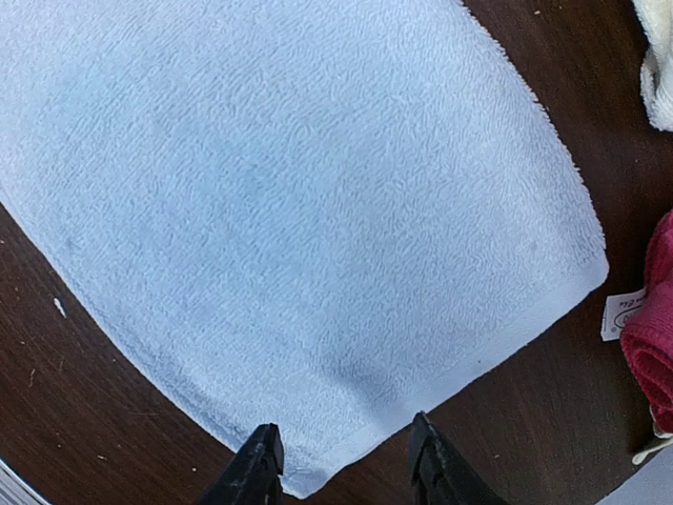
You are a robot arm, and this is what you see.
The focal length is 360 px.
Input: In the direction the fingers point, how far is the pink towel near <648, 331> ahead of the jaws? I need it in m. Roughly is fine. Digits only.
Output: 0.02
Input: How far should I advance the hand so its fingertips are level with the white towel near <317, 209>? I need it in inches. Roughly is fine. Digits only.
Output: 2
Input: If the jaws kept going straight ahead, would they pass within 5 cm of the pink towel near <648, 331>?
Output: No
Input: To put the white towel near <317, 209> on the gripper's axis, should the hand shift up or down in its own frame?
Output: up
